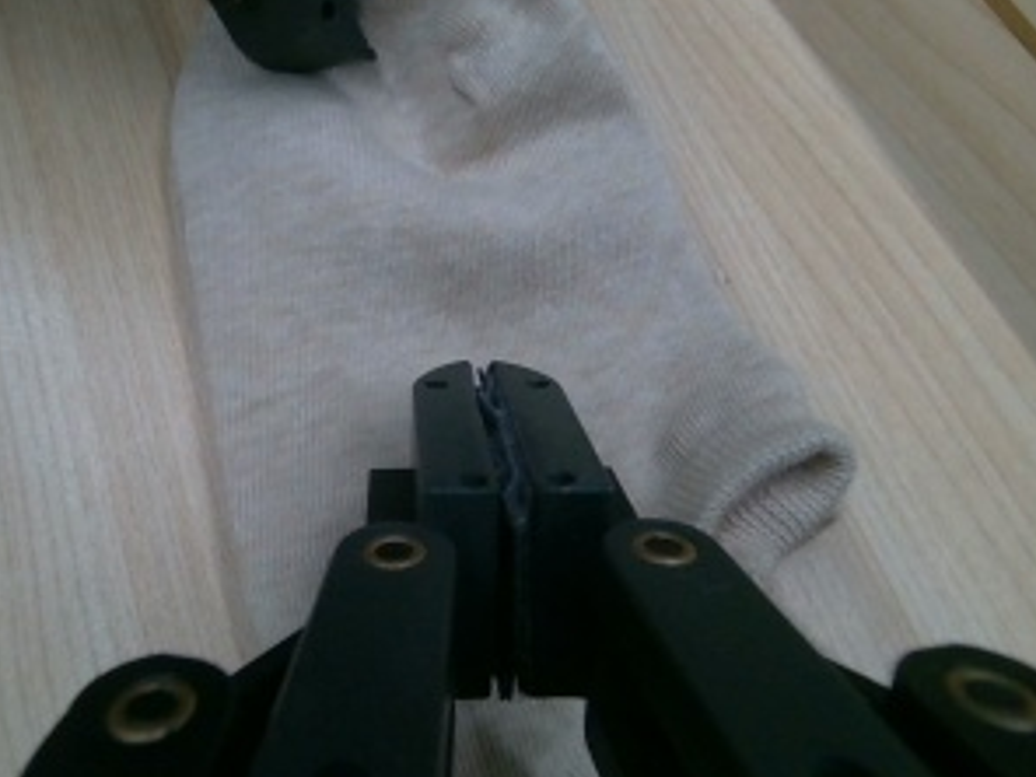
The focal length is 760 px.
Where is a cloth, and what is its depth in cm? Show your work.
Pixel: (435, 215)
Edge pixels: (198, 318), (693, 243)
Size in the image = √((693 − 198)² + (318 − 243)²) = 501 px
True size ≈ 8.3 cm
Distance from the camera = focal length × true size / size in the image = 760 × 8.3 / 501 = 12.6 cm
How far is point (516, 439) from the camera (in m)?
0.08
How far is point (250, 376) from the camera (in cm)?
11.8
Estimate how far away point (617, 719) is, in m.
0.07
